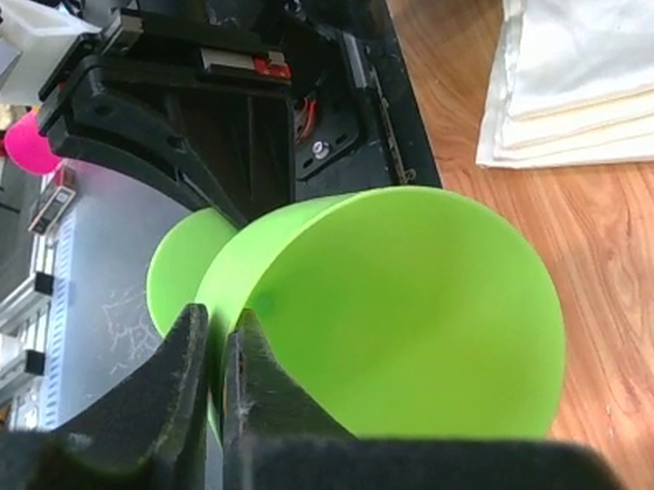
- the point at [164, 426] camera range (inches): 3.1
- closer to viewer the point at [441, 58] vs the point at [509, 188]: point at [509, 188]
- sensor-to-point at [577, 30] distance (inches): 14.6
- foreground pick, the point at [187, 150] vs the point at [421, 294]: point at [421, 294]
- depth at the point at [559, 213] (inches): 14.4
